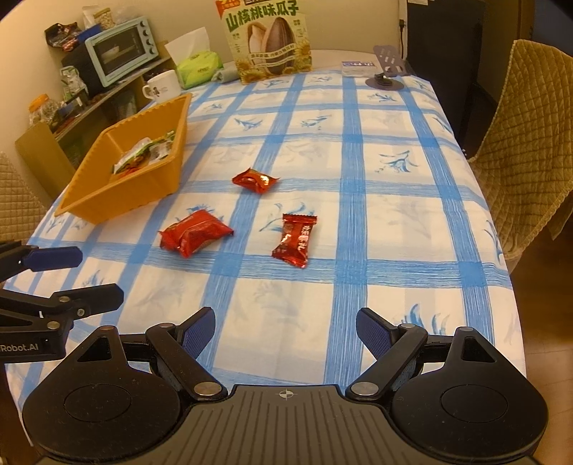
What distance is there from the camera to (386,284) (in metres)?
0.217

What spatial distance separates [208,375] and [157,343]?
25mm

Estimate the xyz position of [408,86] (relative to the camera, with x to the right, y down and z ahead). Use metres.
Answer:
(0.268, -0.356, 0.466)

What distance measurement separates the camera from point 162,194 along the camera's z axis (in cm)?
33.1

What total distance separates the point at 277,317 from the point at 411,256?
133mm

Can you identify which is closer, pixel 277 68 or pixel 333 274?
pixel 333 274

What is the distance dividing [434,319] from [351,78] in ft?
1.821

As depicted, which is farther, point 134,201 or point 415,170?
point 134,201

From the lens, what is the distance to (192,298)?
23.8cm

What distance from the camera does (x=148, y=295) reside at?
0.246 metres

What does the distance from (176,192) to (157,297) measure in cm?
16.0

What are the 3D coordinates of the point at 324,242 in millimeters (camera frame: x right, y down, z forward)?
(37, -5, 253)

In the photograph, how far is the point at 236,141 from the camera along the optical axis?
15.56 inches

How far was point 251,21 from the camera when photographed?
0.445m

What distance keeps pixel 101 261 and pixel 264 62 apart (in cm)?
56.3

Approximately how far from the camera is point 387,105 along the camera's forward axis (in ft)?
1.341

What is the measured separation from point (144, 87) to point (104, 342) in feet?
2.556

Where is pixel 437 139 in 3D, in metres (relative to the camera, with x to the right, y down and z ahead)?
(0.226, -0.161, 0.331)

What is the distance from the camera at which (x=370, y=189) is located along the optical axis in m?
0.287

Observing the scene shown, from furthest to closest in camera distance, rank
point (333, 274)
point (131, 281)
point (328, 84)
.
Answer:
point (328, 84) → point (131, 281) → point (333, 274)

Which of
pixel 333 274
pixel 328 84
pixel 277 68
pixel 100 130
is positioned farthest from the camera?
pixel 100 130

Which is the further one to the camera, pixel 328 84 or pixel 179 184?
pixel 328 84

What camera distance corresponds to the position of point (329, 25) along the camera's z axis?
2.956 feet
